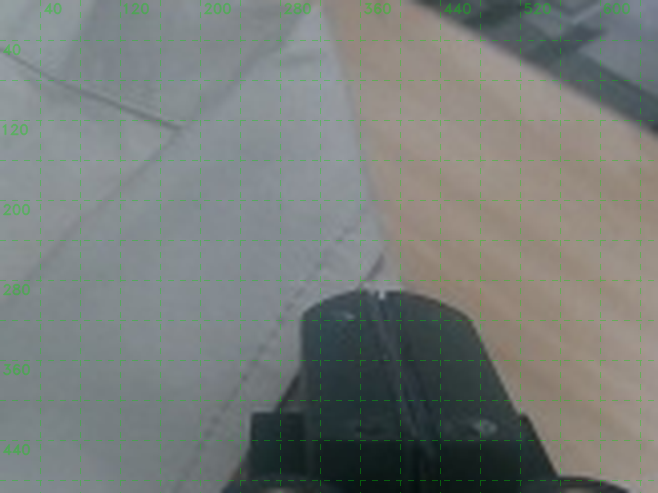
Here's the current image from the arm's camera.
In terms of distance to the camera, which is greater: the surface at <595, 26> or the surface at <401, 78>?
surface at <595, 26>
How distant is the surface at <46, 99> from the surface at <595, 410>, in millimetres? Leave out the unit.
198
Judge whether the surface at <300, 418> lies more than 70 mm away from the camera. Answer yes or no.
yes
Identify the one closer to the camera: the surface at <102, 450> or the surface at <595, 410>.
surface at <102, 450>
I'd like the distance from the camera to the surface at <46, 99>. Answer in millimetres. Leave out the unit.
291
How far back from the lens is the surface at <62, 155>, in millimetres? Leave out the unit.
276
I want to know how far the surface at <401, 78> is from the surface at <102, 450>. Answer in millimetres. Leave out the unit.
216
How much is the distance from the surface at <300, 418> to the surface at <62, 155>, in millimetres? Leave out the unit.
207
